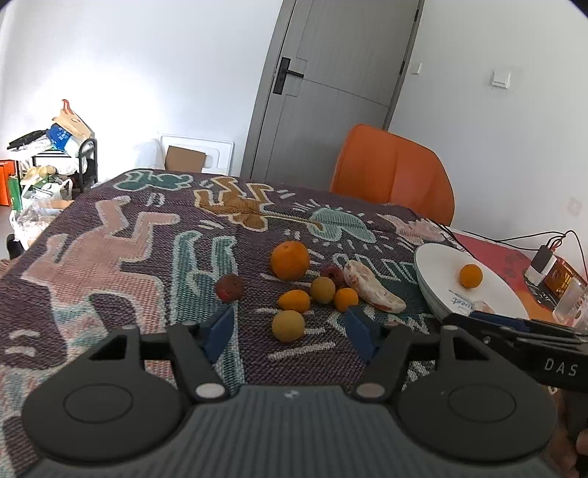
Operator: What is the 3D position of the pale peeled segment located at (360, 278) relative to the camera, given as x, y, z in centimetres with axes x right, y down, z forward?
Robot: (7.3, 3.5, 28.7)
